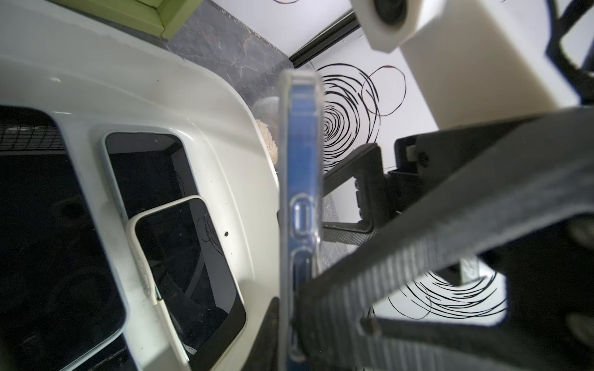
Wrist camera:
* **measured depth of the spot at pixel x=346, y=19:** 55 centimeters.
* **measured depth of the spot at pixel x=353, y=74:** 60 centimeters.
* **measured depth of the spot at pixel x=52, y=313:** 12 centimeters.
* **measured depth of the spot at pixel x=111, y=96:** 17 centimeters.
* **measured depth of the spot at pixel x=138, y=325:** 17 centimeters.
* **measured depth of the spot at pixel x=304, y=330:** 5 centimeters.
